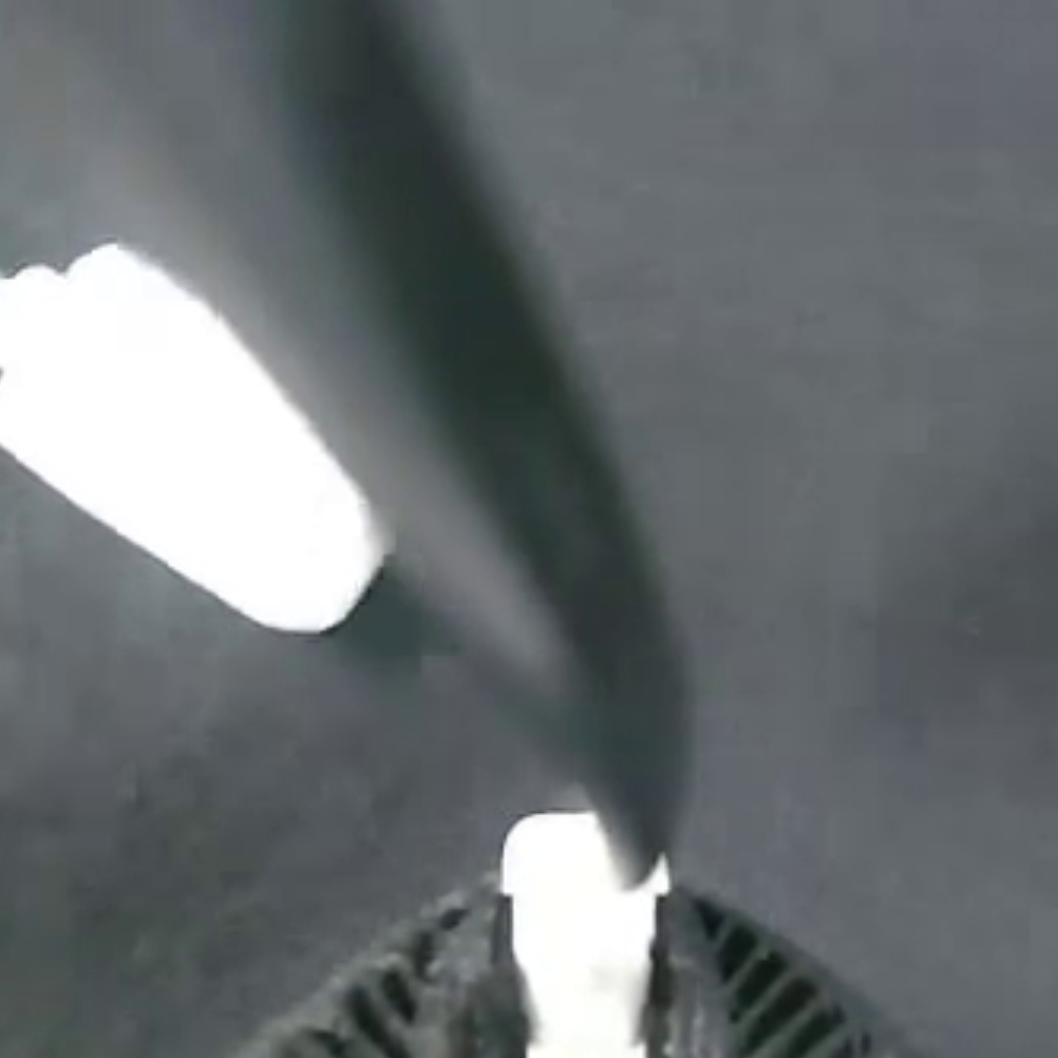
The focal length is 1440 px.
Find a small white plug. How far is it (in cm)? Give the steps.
Location: (581, 917)
Endpoints: (514, 953), (650, 953)
Span in pixels = 650 − 514 = 136 px
Physical span ≈ 1.2 cm
Depth = focal length × physical span ÷ span in pixels = 1440 × 1.2 ÷ 136 = 12.7 cm
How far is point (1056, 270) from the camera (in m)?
0.20
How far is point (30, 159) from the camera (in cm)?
19.9
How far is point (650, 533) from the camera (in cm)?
20.1
